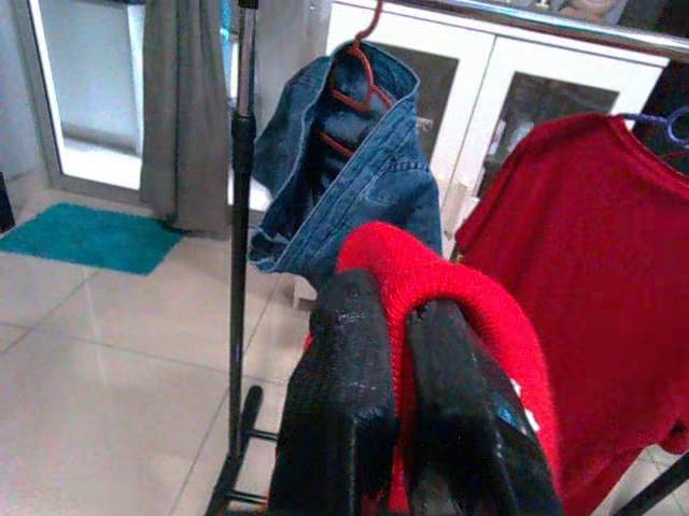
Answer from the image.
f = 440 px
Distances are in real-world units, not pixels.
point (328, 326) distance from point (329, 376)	9 mm
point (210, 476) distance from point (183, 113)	997 mm
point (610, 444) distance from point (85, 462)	944 mm
